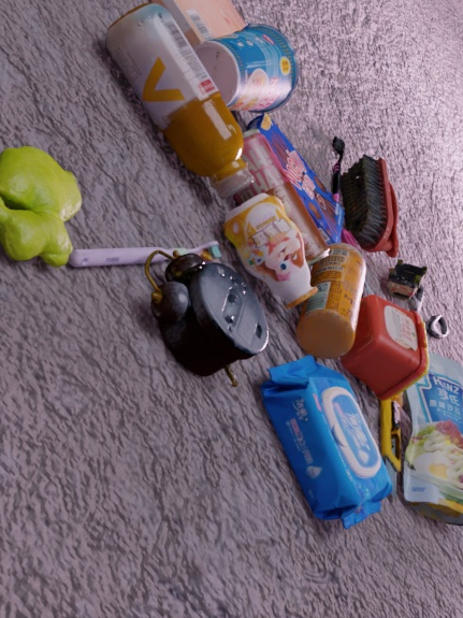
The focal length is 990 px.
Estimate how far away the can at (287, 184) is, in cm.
99.7
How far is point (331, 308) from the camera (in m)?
0.985
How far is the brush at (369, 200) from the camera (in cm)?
125.5
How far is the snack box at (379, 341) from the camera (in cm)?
104.5
